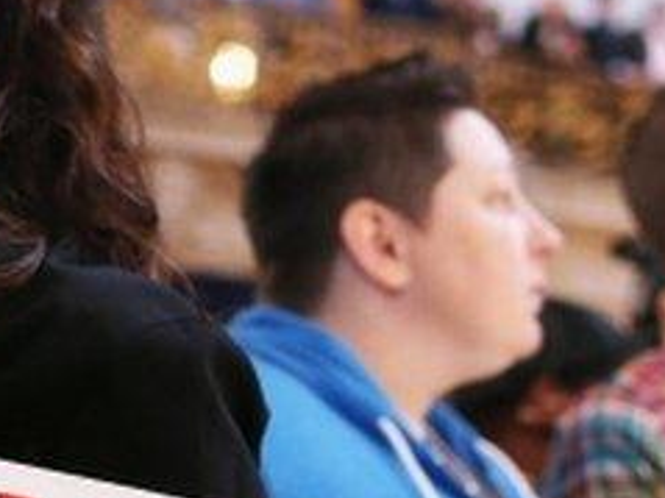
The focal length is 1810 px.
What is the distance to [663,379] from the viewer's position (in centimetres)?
252

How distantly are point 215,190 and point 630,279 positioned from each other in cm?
245

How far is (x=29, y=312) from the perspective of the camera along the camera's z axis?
116cm

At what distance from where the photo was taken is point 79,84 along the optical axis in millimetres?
1475

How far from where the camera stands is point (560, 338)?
3.55m

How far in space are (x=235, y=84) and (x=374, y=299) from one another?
846 centimetres

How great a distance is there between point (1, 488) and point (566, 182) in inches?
403

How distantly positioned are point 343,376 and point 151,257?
0.61 meters

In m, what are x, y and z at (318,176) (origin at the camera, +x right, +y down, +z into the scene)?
(-0.02, -0.09, 2.26)

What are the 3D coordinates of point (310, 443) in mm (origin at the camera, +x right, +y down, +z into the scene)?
(-23, 197, 1837)

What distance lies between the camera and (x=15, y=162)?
1.41 metres

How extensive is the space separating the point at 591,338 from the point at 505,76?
26.1 feet

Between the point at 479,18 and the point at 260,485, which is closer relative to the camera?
the point at 260,485

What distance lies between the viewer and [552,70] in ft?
37.9

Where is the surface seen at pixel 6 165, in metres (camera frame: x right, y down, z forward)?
(-0.25, -0.07, 1.40)

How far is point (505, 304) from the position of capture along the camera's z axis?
7.11ft

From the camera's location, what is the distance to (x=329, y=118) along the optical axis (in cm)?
232

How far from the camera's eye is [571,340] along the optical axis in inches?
140
